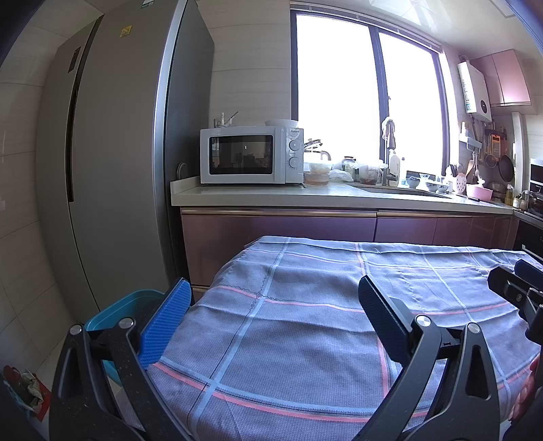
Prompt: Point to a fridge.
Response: [112, 163]

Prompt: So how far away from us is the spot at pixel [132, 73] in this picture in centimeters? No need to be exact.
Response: ~46 cm.

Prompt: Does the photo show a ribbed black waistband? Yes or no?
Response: No.

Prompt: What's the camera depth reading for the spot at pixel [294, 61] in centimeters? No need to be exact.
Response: ~110 cm.

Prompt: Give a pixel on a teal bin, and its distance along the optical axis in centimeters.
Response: [112, 311], 28 cm

